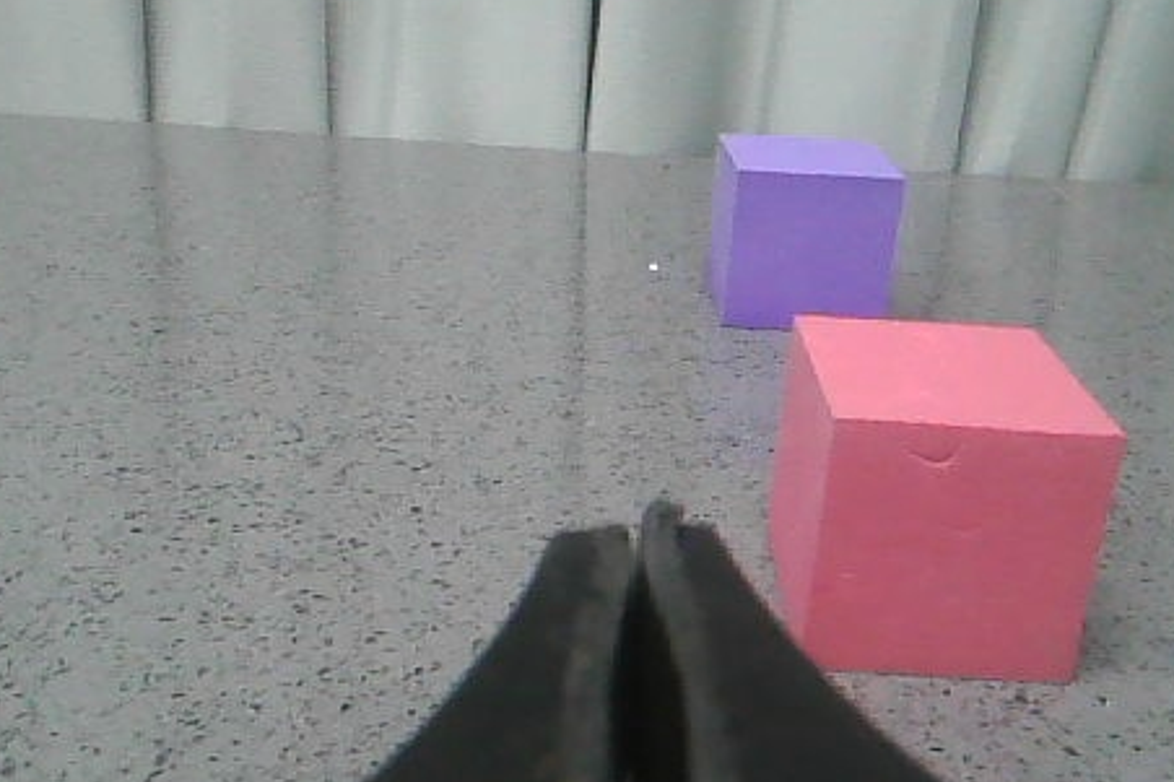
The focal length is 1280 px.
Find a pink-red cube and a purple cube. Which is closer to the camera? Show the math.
Pink-red cube: pixel (949, 458), depth ≈ 26.2 cm
Purple cube: pixel (803, 224), depth ≈ 46.0 cm
Compare the depths: 26.2 < 46.0
Closer: pink-red cube
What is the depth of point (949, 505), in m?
0.266
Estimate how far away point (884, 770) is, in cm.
7.3
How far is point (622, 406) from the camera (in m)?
0.399
